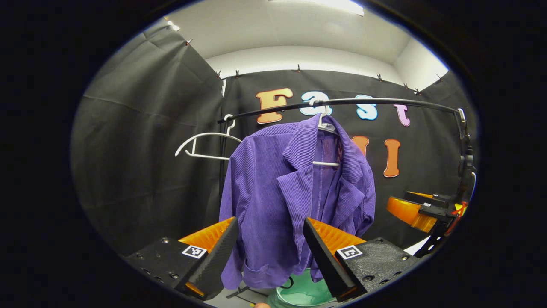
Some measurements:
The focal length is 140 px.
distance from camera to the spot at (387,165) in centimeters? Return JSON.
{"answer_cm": 70.0}
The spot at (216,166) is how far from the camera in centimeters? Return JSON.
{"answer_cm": 92.7}
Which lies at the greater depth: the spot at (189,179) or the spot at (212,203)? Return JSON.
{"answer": "spot at (212,203)"}
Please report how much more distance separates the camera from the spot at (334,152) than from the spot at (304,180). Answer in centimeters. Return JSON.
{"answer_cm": 6.5}
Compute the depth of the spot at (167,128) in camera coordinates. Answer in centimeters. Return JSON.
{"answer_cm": 46.7}
